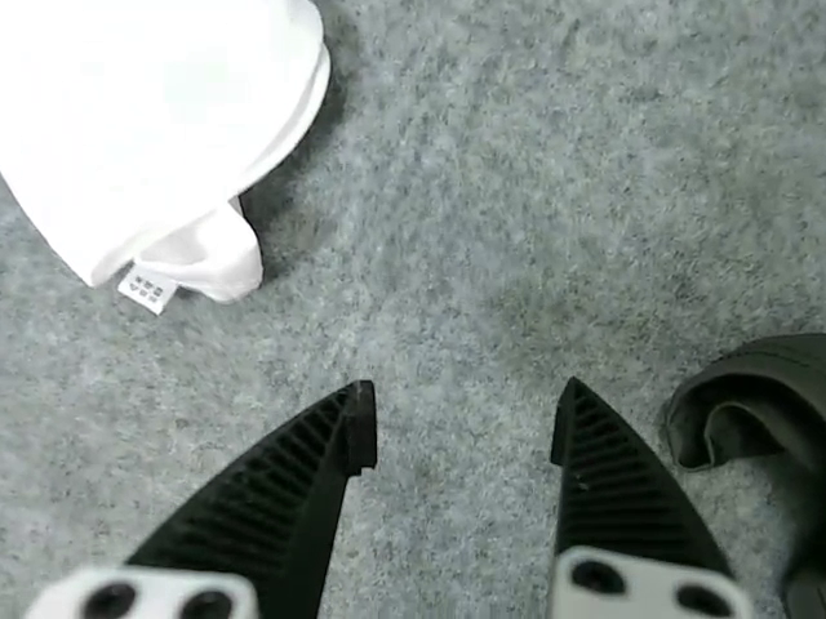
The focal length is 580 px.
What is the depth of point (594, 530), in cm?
8.4
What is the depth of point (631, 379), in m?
0.18
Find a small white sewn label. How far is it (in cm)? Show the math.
Position in the image: (150, 289)
Opposite edges: (126, 274), (168, 300)
Span in pixels = √((168 − 126)² + (300 − 274)²) = 49 px
Real span ≈ 1.4 cm
Distance = focal length × real span ÷ span in pixels = 580 × 1.4 ÷ 49 = 16.6 cm
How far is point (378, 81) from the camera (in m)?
0.17
